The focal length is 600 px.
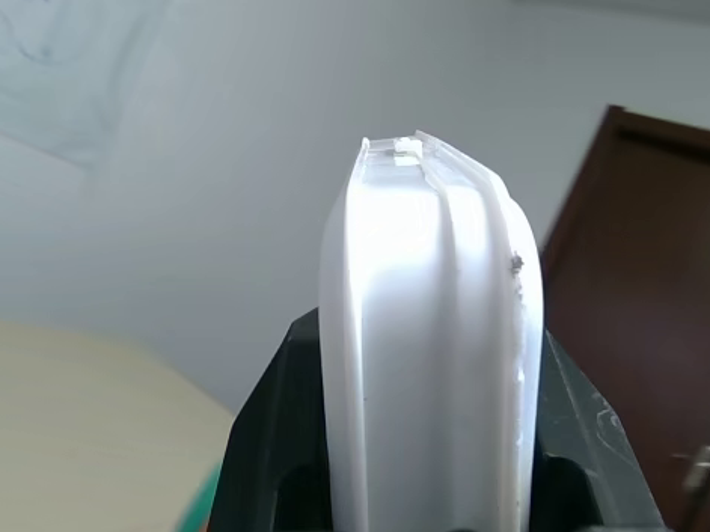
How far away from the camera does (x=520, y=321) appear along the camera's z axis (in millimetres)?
74

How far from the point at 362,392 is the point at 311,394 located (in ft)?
0.050

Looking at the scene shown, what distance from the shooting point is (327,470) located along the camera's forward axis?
81 mm

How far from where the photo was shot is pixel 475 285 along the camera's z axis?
7.5cm

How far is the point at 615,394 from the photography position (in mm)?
1692

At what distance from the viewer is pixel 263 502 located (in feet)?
0.239

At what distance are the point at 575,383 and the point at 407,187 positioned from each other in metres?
0.039

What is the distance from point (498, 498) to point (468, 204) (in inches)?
1.52

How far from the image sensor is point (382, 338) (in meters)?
0.075

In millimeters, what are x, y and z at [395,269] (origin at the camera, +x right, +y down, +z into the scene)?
(5, 0, 75)

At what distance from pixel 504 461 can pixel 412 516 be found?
14 mm

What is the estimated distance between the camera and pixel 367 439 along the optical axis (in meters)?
0.077

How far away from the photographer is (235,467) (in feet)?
0.260

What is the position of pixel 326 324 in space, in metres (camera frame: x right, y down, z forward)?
(-0.004, 0.008, 0.078)
